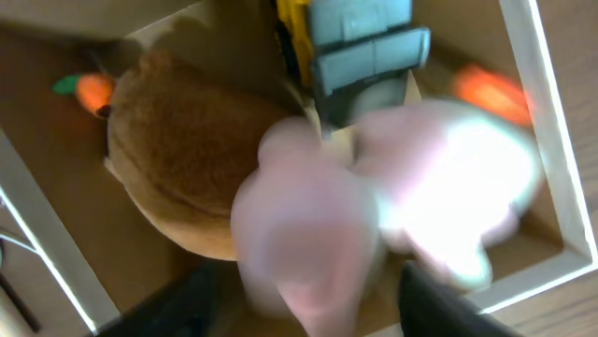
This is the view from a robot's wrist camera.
Prompt: Tell me how far into the scene pixel (x=533, y=113) sits, measured from the camera. Spell it out.
Response: Twelve centimetres.

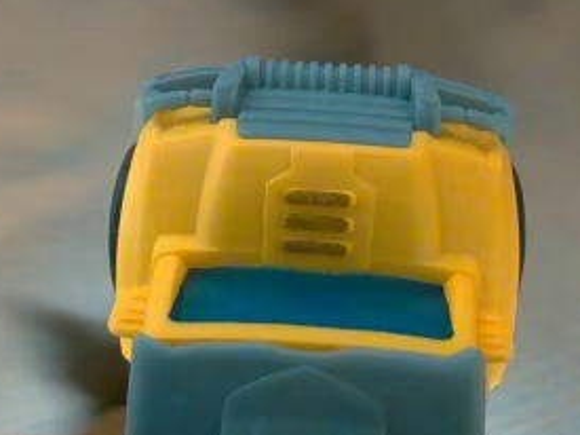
Prompt: Tell me how far into the scene pixel (x=150, y=395) sits, measured from the camera. Spell it out.
Response: Seven centimetres.

